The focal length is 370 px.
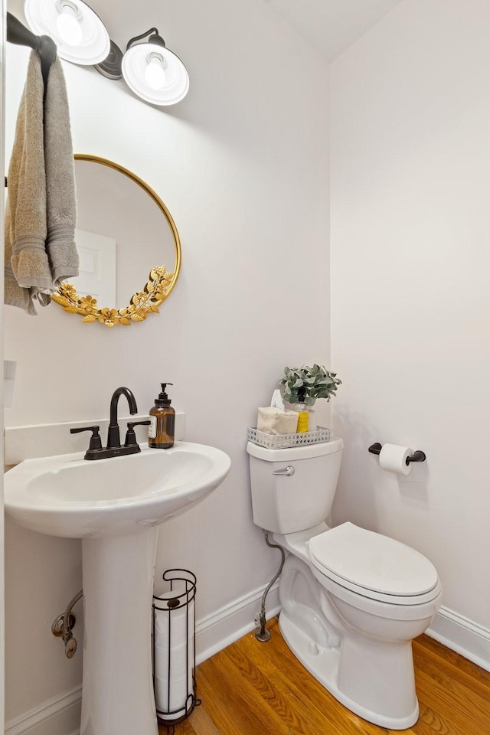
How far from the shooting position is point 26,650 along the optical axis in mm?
1015

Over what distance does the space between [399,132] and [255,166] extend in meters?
0.66

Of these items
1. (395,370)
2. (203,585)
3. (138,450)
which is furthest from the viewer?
(395,370)

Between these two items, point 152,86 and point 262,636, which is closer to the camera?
point 152,86

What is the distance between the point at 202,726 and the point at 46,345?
1.22m

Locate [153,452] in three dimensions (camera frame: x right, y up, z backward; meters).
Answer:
(-0.28, -0.26, -1.12)

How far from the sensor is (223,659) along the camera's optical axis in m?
1.37

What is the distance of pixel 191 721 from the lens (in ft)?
3.70

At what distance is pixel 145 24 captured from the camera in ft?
4.13

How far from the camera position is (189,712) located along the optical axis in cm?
114

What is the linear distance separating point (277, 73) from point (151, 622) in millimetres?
2206

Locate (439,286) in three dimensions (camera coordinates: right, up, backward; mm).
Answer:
(786, 326, -1498)

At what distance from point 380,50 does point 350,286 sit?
42.2 inches

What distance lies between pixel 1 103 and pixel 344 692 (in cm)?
171

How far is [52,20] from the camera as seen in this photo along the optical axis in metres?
1.03

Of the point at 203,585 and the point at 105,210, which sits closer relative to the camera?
the point at 105,210

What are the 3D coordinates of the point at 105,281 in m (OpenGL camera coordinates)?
(-0.44, 0.27, -1.17)

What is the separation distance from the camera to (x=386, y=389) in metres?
1.68

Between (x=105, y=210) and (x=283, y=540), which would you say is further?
(x=283, y=540)

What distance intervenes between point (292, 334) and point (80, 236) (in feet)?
3.18

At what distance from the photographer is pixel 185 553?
4.41 feet

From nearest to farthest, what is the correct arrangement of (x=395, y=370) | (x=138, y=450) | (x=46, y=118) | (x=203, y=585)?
(x=46, y=118), (x=138, y=450), (x=203, y=585), (x=395, y=370)

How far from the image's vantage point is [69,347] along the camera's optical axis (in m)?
1.10
